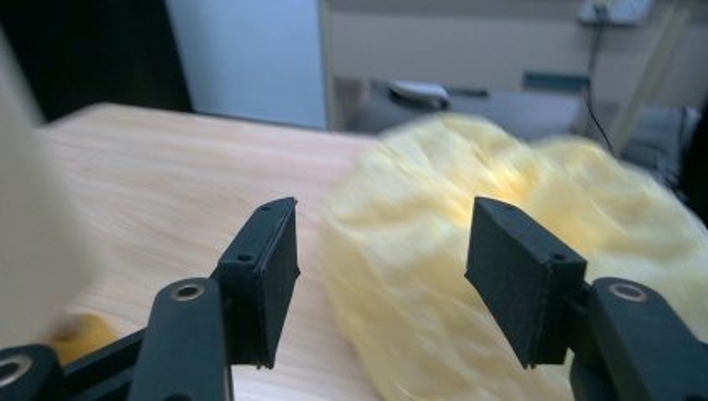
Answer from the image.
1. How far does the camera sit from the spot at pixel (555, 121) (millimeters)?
approx. 1828 mm
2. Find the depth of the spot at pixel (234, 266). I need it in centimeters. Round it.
approx. 7 cm
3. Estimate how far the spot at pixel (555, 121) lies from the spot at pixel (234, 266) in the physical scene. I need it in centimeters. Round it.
approx. 209 cm
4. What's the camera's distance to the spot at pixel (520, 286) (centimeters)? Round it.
approx. 8 cm
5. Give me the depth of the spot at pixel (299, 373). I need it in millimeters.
approx. 245 mm
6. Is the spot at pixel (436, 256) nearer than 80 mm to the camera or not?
no
